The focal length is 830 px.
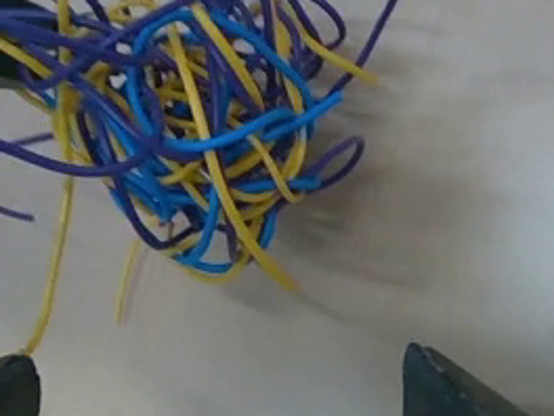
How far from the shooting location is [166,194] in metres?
0.180

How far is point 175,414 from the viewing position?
22.2cm

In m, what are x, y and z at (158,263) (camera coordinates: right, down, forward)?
(-0.034, 0.016, 0.238)

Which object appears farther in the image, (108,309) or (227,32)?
(108,309)

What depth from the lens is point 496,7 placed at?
0.195m

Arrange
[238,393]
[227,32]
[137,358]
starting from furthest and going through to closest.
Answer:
[137,358] → [238,393] → [227,32]

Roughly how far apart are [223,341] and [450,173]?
7.4 centimetres

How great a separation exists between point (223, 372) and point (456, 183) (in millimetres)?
77

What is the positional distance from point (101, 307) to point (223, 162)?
95 mm

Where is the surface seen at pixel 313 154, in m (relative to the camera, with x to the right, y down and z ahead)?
(0.009, -0.013, 0.215)

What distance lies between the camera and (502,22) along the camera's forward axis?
0.193 metres

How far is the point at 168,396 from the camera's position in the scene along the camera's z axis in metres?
0.225

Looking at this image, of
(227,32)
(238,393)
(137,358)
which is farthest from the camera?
(137,358)

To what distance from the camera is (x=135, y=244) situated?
0.245m

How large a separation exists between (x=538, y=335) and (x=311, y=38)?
0.294 ft

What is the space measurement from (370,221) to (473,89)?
0.039 metres

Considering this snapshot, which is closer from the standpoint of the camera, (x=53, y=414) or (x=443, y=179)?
(x=443, y=179)

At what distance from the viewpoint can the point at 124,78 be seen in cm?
17.0

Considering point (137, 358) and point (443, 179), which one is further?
point (137, 358)

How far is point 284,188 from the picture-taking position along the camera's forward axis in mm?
182

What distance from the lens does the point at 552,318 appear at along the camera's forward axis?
17.1 cm

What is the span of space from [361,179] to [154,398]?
0.276ft

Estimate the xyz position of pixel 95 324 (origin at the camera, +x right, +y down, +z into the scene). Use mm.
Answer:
(-55, 35, 248)
